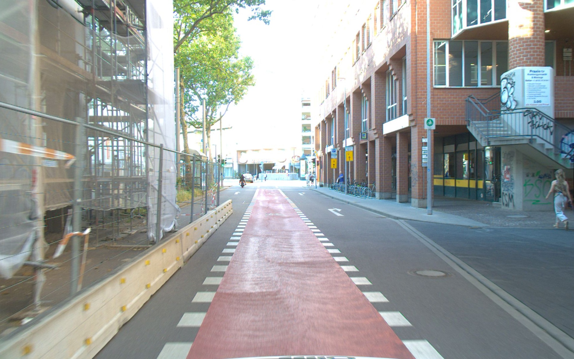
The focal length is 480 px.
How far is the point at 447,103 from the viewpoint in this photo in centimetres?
2217

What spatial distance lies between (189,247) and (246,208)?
537 inches

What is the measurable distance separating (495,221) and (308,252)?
8.62 meters

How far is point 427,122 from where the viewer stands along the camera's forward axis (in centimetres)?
1859

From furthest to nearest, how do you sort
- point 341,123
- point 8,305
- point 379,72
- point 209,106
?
point 209,106 → point 341,123 → point 379,72 → point 8,305

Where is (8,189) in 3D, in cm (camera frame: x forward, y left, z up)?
(482, 283, -12)

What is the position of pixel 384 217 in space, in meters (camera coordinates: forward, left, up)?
(18.25, -3.50, -1.49)

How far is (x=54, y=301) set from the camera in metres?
6.06

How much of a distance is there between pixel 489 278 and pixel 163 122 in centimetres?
776

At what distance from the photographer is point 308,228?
577 inches

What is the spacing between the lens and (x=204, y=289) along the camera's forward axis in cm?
678

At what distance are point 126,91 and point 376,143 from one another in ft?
72.8

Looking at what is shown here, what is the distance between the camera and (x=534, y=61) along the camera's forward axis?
18.5 meters

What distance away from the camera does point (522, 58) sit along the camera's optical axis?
18.7 metres

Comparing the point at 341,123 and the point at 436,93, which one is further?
the point at 341,123

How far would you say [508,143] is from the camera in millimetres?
18473

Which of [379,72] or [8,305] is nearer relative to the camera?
[8,305]

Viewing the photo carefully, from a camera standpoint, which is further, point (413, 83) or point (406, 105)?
point (406, 105)

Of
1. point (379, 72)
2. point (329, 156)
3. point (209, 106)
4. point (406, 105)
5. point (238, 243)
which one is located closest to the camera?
point (238, 243)

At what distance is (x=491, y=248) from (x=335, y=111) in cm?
3899

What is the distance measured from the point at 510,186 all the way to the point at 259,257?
13.5 meters

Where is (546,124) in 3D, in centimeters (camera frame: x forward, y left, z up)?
(1835, -967, 188)

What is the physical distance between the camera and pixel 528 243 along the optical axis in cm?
1125
